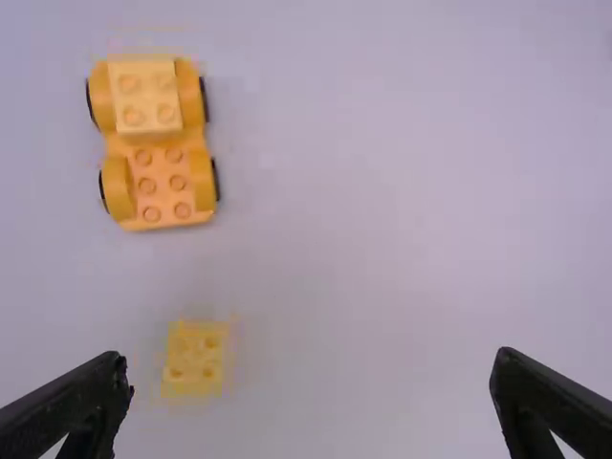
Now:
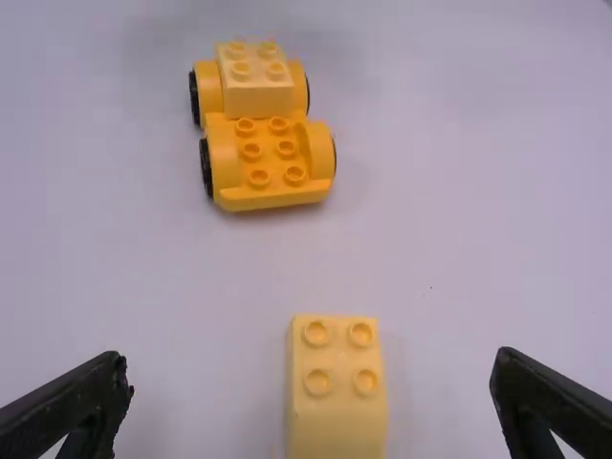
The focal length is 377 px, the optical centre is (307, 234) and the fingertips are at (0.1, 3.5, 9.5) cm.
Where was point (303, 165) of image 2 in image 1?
[191, 199]
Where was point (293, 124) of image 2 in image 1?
[185, 152]
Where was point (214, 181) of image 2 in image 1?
[110, 212]
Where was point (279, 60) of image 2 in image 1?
[169, 94]
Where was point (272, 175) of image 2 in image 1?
[162, 210]
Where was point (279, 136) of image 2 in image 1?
[172, 165]
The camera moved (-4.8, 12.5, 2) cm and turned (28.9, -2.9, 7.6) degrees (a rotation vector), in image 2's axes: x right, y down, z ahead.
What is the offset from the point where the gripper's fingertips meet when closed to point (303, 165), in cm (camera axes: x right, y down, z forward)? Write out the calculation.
Match in image 1: (191, 199)
Lens distortion: small
With the camera's turn undone = (191, 199) rotated by (-28.9, 2.9, -7.6) degrees = (211, 414)
Shift in y = 414 − 165 = 249 px
Pixels from centre = 414 − 234 = 180 px
Depth = (focal length × move down − pixels from centre × move ahead) ÷ shift = (377 × 12.5 − 180 × 2) ÷ 249 = (4712.5 − 360) ÷ 249 = 4352.5 ÷ 249 = 17.5 cm
Right of the camera = (x − centre x) × depth ÷ focal length = (303 − 307) × 17.5 ÷ 377 = -0.2 cm
Down from the camera = (y − centre y) × depth ÷ focal length = (165 − 234) × 17.5 ÷ 377 = -3.2 cm
From the fingertips = (right, down, depth) − fingertips = (-0.2, -3.2, 17.5) − (0.1, 3.5, 9.5) = (-0.3, -6.7, 8.0) cm
Between the fingers? no
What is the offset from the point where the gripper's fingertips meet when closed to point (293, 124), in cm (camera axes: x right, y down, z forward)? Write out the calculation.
Match in image 1: (185, 152)
Lens distortion: small
With the camera's turn undone = (185, 152) rotated by (-28.9, 2.9, -7.6) degrees = (206, 362)
Shift in y = 362 − 124 = 238 px
Pixels from centre = 362 − 234 = 128 px
Depth = (focal length × move down − pixels from centre × move ahead) ÷ shift = (377 × 12.5 − 128 × 2) ÷ 238 = (4712.5 − 256) ÷ 238 = 4456.5 ÷ 238 = 18.7 cm
Right of the camera = (x − centre x) × depth ÷ focal length = (293 − 307) × 18.7 ÷ 377 = -0.7 cm
Down from the camera = (y − centre y) × depth ÷ focal length = (124 − 234) × 18.7 ÷ 377 = -5.5 cm
From the fingertips = (right, down, depth) − fingertips = (-0.7, -5.5, 18.7) − (0.1, 3.5, 9.5) = (-0.8, -9.0, 9.2) cm
Between the fingers? no
